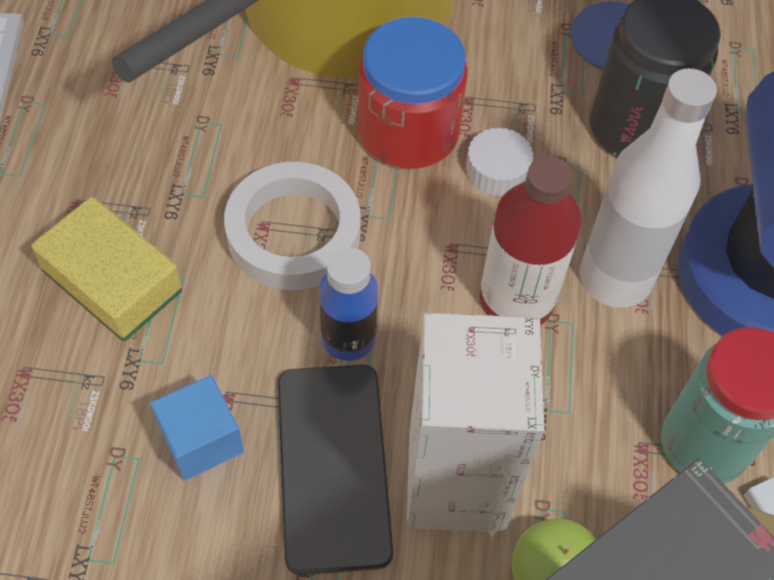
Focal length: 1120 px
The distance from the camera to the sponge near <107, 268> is 0.848 m.
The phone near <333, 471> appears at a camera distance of 0.806 m.
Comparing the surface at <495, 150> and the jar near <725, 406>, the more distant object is the surface at <495, 150>.
